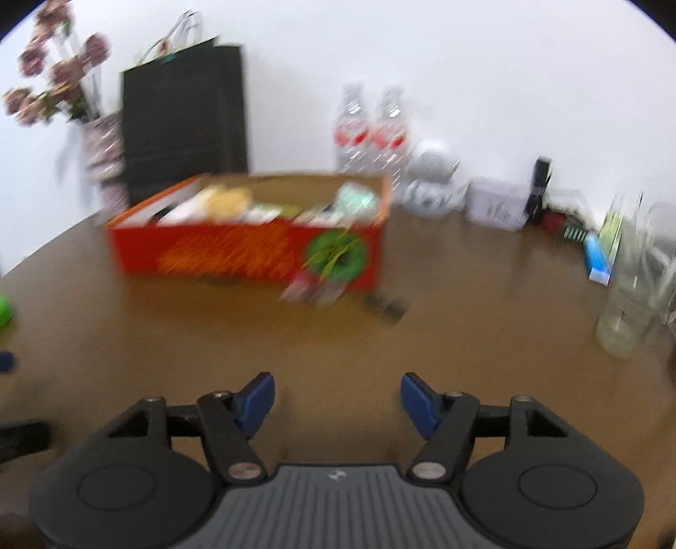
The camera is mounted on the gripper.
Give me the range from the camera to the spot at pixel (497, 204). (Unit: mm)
It's roughly 477 mm from the lens.

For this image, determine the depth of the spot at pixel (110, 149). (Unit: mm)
Depth: 463 mm.

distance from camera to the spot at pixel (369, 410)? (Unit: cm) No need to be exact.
The camera is 19 cm from the spot at pixel (369, 410).

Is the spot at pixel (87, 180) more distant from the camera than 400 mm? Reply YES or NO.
YES

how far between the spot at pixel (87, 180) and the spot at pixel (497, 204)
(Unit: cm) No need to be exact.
Estimated: 100 cm.

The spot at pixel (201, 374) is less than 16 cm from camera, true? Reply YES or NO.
NO

